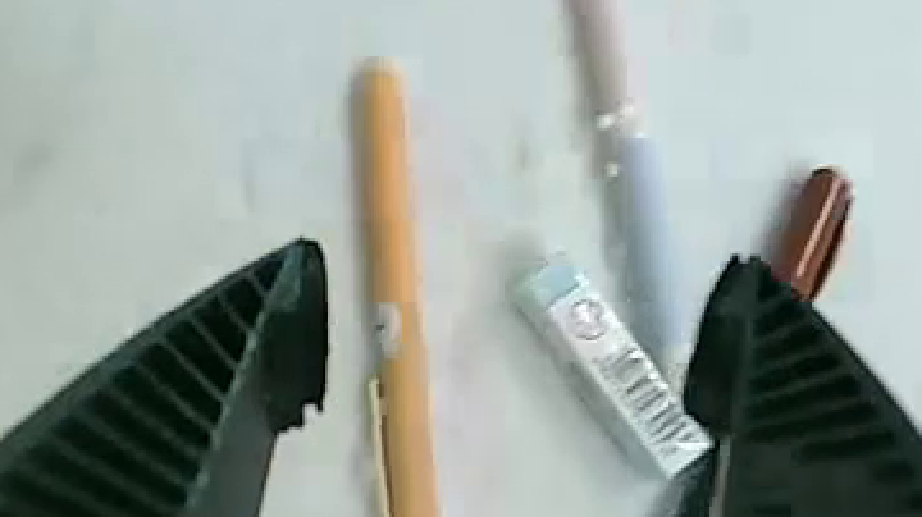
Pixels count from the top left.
If this photo were flipped top-to-bottom, on which side would the brown pen @ (810,234) appear, left or right?
[A] right
[B] left
[A] right
Which is horizontally closer to the image's left edge, the brown pen @ (810,234) or the orange pen @ (395,318)?
[A] the brown pen
[B] the orange pen
[B] the orange pen
